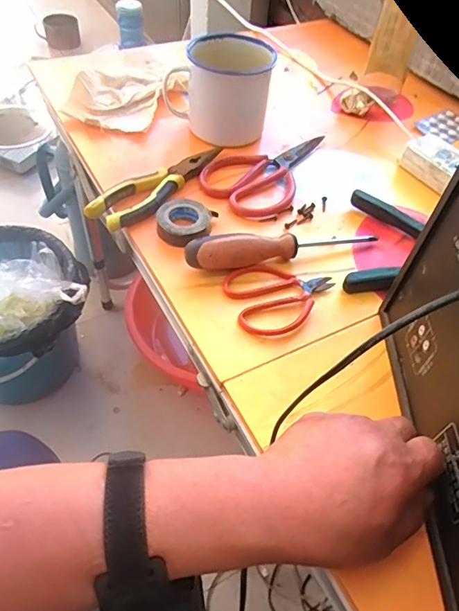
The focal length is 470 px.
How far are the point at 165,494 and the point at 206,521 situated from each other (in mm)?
26

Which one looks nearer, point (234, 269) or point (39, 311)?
point (234, 269)

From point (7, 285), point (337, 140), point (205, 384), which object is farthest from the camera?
point (7, 285)

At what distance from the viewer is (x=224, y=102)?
21.98 inches

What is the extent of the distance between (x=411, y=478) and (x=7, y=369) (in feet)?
2.315

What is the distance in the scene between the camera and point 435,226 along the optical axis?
0.348 meters

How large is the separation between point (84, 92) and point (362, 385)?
1.632 feet

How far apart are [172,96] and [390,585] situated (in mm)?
604

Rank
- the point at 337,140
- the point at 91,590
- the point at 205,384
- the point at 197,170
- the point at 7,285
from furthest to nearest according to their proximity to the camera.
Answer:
1. the point at 7,285
2. the point at 337,140
3. the point at 197,170
4. the point at 205,384
5. the point at 91,590

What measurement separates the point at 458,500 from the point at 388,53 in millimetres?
586

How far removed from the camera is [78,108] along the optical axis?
1.969 feet

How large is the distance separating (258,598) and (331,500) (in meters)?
0.604

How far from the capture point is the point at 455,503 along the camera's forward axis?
0.300 m

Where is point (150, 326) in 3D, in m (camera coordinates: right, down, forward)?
(-0.161, 0.043, 0.970)

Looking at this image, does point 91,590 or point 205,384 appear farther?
point 205,384

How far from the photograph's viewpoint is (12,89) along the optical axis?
148.2 centimetres

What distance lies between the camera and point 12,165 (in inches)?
52.32

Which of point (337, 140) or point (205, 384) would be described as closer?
point (205, 384)

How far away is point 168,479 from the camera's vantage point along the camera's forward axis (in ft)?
0.861

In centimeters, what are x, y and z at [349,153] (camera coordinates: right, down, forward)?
(15.5, -19.6, 60.8)

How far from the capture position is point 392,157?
616mm

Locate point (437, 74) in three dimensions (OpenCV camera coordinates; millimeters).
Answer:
(303, -338, 690)

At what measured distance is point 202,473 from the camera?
270 millimetres
